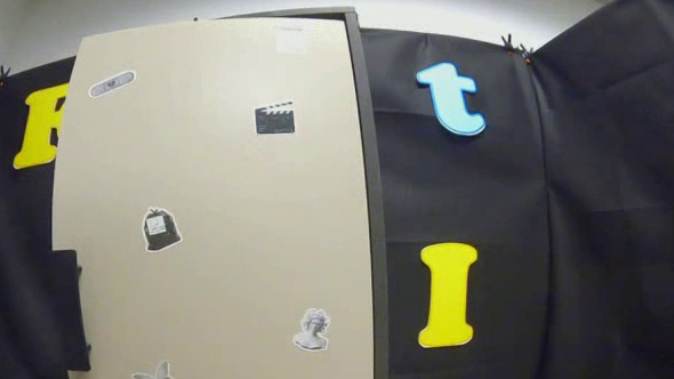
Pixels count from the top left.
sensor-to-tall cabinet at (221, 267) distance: 14 inches
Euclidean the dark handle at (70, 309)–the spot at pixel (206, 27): 16 inches
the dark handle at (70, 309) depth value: 11 inches
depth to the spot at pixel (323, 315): 15 inches
